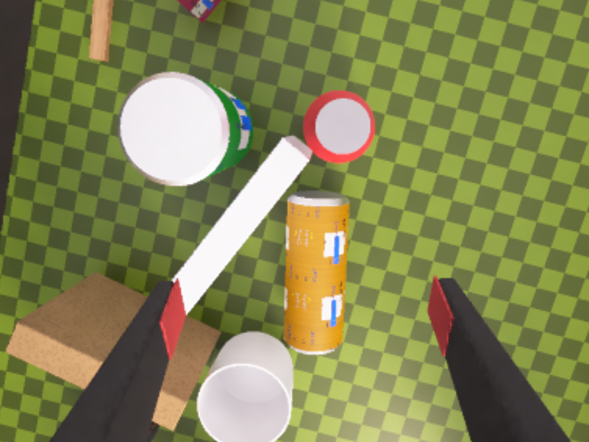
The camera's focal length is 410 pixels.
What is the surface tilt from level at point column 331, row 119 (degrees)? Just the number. 0
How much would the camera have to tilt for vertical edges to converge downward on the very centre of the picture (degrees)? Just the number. 13
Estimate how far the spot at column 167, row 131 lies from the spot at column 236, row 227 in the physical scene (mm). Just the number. 76
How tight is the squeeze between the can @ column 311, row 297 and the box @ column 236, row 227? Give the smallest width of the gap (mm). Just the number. 8
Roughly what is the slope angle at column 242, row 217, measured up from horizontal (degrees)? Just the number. 0
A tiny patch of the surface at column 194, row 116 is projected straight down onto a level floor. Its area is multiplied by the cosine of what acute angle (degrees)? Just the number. 0
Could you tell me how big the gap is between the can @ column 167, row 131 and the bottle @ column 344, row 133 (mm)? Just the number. 48
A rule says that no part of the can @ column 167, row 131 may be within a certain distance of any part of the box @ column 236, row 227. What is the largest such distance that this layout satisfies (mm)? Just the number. 23
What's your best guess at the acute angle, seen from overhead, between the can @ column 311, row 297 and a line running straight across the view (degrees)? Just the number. 88
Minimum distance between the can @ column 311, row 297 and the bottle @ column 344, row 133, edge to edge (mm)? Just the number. 34
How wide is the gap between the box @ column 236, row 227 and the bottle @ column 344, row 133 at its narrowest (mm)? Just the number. 4
